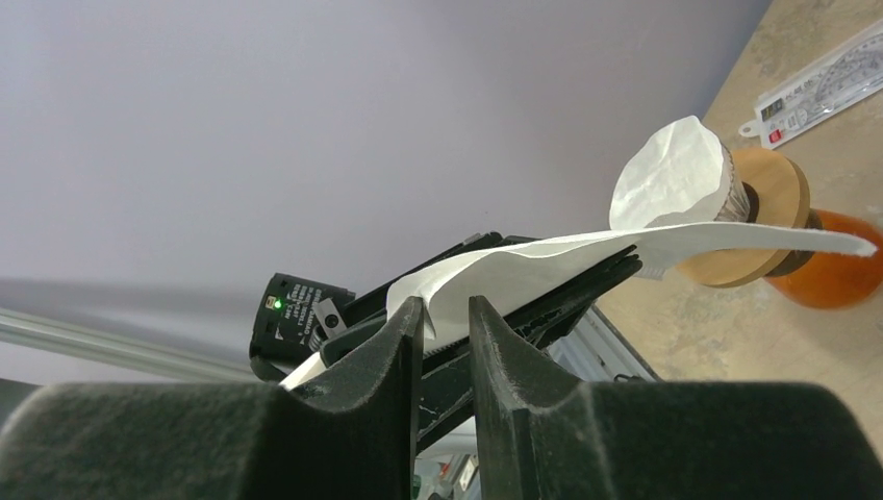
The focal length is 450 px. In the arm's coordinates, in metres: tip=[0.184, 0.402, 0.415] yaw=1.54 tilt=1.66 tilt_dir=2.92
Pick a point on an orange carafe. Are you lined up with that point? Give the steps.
Orange carafe: pixel (838, 278)
Where the gripper would land, going straight down: right of the image
Error right in the image ≈ 0.013 m, ignoring height (the point only appears left of the landing spot because of the viewpoint)
Error up in the image ≈ 0.175 m
Image right, in the arm's axes = (cos(yaw), sin(yaw)) = (cos(1.54), sin(1.54)) = (0.031, 1.000)
Image up, in the arm's axes = (-sin(yaw), cos(yaw)) = (-1.000, 0.031)
Move = error right × image right + error up × image up = 0.013 × (0.031, 1.000) + 0.175 × (-1.000, 0.031) = (-0.175, 0.018) m
New position = tip + move = (0.184, 0.402) + (-0.175, 0.018) = (0.009, 0.420) m
Length of the move = √((-0.175)² + 0.018²) = 0.176 m
Lined up (within 0.02 m)? 0.176 ≥ 0.02, so no
